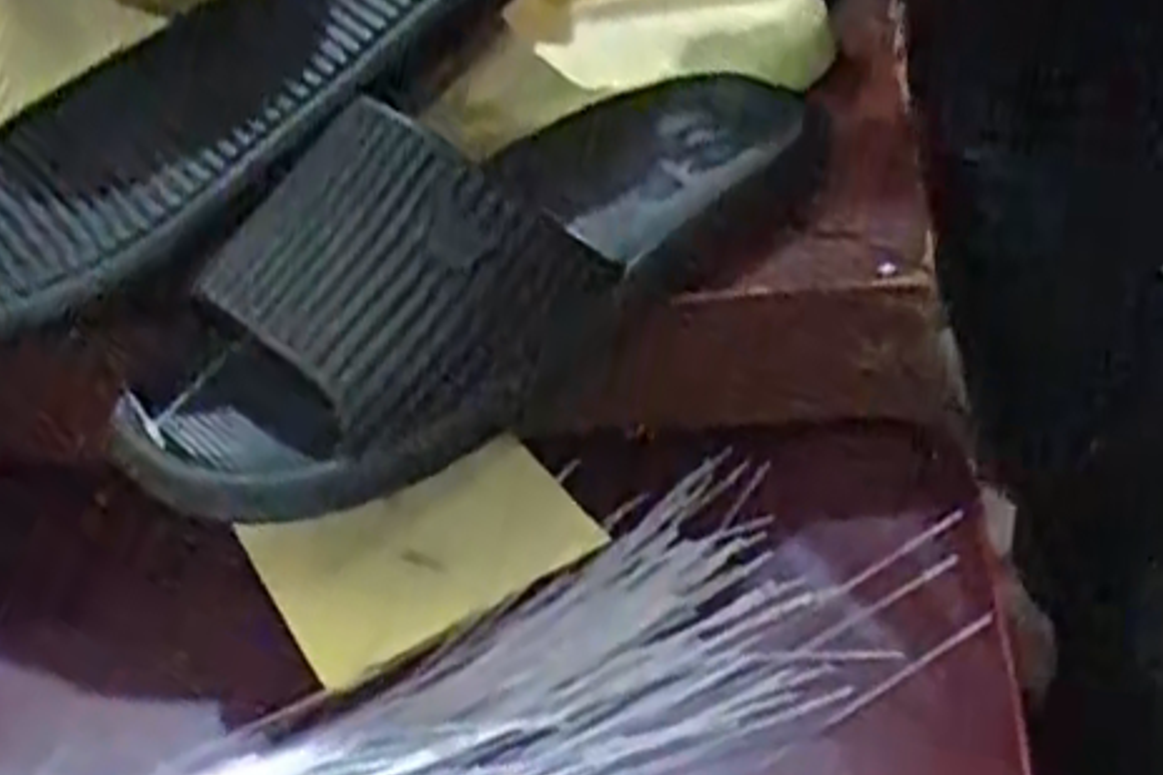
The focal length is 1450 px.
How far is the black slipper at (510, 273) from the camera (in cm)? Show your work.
Edges: (184, 515), (717, 75)
Physical size parallel to the image plane ≈ 24.6 cm
Size in the image = √((717 − 184)² + (515 − 75)²) = 691 px
Distance = focal length × physical size / size in the image = 1450 × 24.6 / 691 = 51.6 cm
